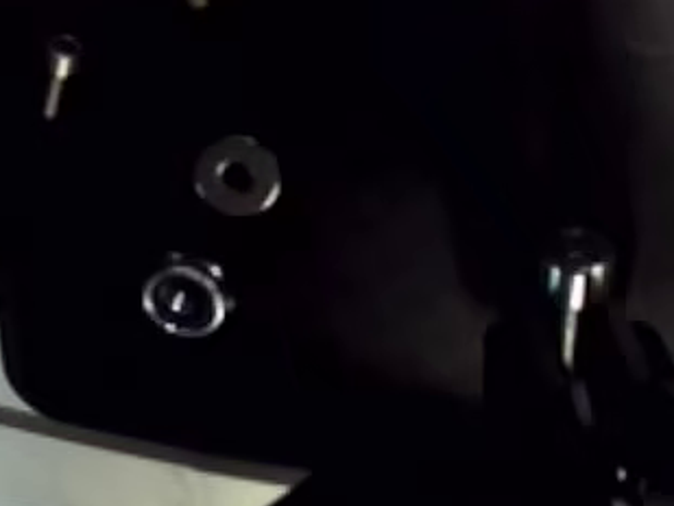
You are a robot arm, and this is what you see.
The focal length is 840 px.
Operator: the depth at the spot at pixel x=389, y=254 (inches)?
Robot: It's roughly 6.8 inches from the lens.
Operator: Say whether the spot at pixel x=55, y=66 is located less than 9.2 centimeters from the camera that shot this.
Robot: no
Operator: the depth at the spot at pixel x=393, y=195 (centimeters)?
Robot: About 16.6 centimeters from the camera.
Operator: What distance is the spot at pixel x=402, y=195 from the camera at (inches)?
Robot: Maybe 6.5 inches.
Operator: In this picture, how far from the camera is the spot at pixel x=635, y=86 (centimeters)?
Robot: That's 15.0 centimeters.
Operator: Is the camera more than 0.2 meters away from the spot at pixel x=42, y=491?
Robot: yes
